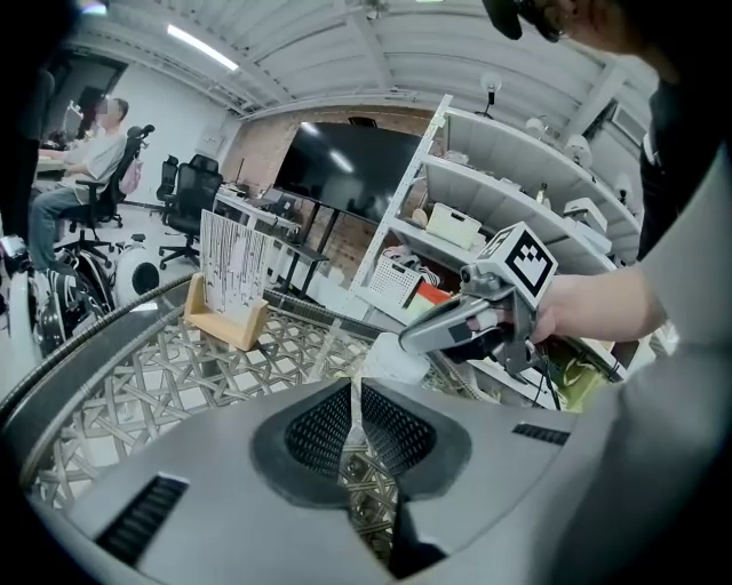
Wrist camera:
Operator: What depth would a depth sensor at the camera report for the point at x=349, y=251?
Robot: 1724 mm
Operator: Depth reading at the point at x=372, y=170?
Robot: 1071 mm
Operator: For this image, is the point at x=394, y=285 less than 390 mm away from the camera?
Robot: No
Operator: For this image, determine the depth of the point at x=246, y=250.
Robot: 154 mm
Operator: Hey, which is nearer the camera, the point at x=379, y=193 or the point at x=471, y=389?
Robot: The point at x=471, y=389
Operator: Looking at this photo, what's the depth of the point at x=463, y=313?
Robot: 156 mm
